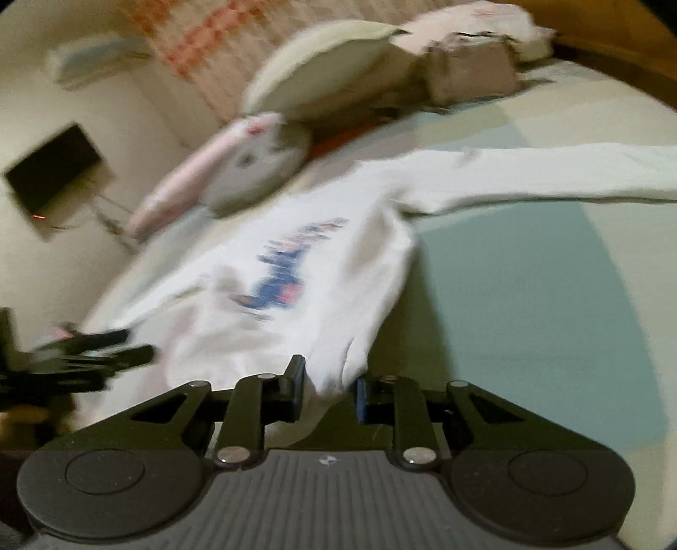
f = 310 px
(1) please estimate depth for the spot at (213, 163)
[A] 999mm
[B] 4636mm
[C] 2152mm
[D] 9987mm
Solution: [A] 999mm
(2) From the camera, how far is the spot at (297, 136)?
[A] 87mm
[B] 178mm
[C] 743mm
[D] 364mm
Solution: [C] 743mm
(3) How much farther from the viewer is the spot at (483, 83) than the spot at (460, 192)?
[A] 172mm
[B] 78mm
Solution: [A] 172mm
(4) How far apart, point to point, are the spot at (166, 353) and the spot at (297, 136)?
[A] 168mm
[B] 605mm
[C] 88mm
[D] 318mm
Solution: [B] 605mm
